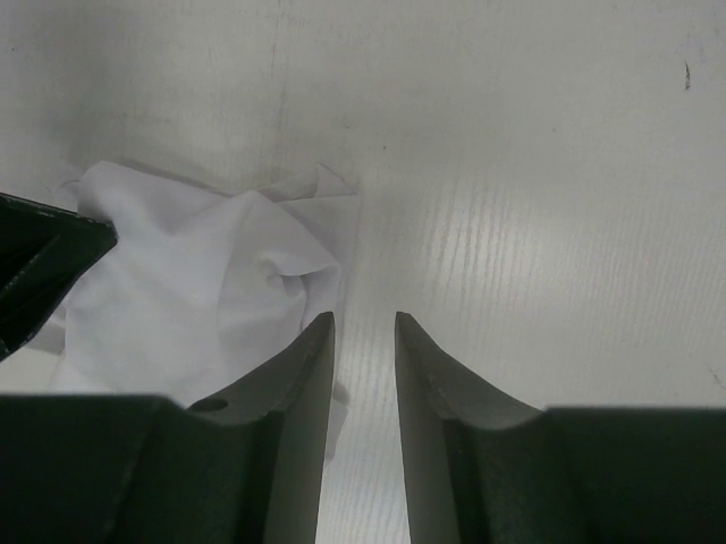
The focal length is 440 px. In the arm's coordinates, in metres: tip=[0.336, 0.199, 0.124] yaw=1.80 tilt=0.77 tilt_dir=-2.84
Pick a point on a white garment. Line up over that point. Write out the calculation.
White garment: at (212, 280)
Spot straight below the gripper: (378, 278)
Error right in the image ≈ -0.091 m
Error up in the image ≈ 0.002 m
Image right, in the arm's axes = (cos(yaw), sin(yaw)) = (cos(1.80), sin(1.80)) = (-0.227, 0.974)
Image up, in the arm's axes = (-sin(yaw), cos(yaw)) = (-0.974, -0.227)
Move = error right × image right + error up × image up = -0.091 × (-0.227, 0.974) + 0.002 × (-0.974, -0.227) = (0.019, -0.089) m
Target = tip + move = (0.336, 0.199) + (0.019, -0.089) = (0.355, 0.110) m
Length of the move = √(0.019² + (-0.089)²) = 0.091 m
Lined up to begin with (within 0.02 m)? 0.091 ≥ 0.02, so no
